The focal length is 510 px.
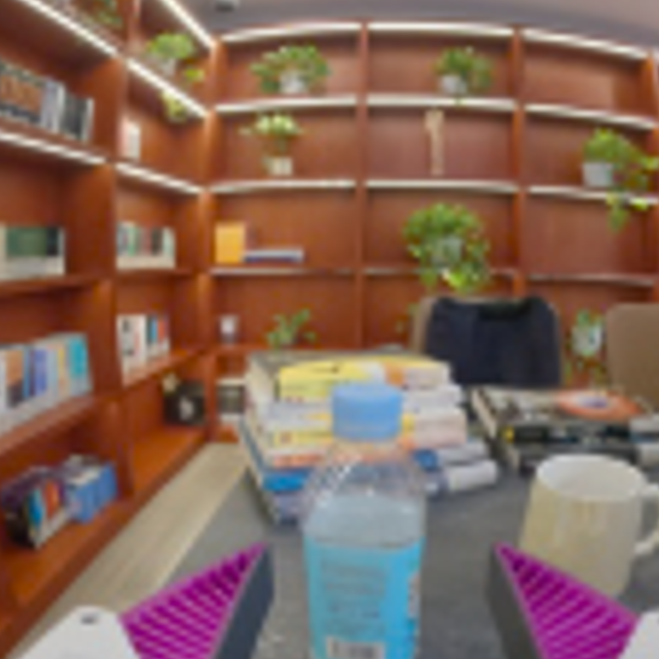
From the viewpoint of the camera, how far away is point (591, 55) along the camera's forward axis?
7.577 feet

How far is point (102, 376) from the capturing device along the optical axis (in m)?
1.810

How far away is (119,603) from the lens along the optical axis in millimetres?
1314

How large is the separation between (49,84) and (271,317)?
5.779 feet

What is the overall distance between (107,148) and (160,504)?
4.779 feet

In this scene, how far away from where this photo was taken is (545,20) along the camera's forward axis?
227.9cm

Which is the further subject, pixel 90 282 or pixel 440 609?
pixel 90 282

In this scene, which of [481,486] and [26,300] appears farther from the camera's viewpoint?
[26,300]

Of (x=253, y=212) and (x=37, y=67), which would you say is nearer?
(x=37, y=67)

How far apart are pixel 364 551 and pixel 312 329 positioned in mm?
2615

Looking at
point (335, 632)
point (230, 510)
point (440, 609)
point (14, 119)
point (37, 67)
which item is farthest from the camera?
point (37, 67)

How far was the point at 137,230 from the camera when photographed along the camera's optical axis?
2238 mm

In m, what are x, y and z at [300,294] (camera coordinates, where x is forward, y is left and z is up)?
(2.788, 0.162, 0.193)

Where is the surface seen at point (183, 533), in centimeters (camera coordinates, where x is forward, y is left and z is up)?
(178.9, 57.3, -77.1)

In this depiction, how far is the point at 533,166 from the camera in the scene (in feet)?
8.143

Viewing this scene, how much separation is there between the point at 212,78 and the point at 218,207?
2.426ft

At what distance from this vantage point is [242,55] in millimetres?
2649

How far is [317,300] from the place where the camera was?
277.8 cm

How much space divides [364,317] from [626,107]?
196.3cm

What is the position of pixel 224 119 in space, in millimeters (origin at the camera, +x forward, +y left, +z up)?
(2697, 616, 1194)

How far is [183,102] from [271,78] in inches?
20.70

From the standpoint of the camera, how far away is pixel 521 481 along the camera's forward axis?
487 millimetres

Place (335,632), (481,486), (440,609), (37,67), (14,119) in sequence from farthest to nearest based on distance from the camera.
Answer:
(37,67), (14,119), (481,486), (440,609), (335,632)
